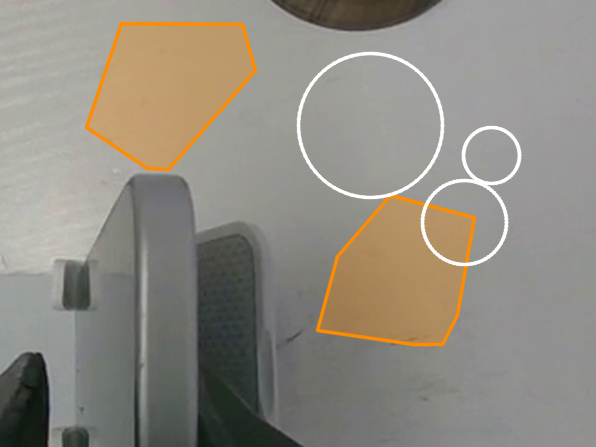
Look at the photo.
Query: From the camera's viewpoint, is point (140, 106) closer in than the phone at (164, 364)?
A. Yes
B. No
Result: B
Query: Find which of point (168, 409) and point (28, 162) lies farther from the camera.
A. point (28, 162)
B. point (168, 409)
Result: A
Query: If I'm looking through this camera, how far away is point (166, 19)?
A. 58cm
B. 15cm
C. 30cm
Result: C
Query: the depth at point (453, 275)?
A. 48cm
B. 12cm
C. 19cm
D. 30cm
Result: D
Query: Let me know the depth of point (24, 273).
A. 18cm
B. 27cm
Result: B
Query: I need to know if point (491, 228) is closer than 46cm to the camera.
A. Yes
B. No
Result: A
